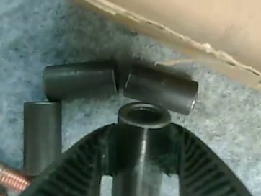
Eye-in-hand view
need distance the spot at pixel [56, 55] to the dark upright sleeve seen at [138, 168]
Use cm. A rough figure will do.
9 cm
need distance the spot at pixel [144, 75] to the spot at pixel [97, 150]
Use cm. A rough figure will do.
6 cm
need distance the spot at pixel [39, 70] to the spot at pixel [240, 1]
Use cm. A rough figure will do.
11 cm
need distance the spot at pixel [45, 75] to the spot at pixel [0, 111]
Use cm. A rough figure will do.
4 cm
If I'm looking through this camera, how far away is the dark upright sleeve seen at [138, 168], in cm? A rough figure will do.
11 cm
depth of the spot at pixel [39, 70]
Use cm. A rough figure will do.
18 cm
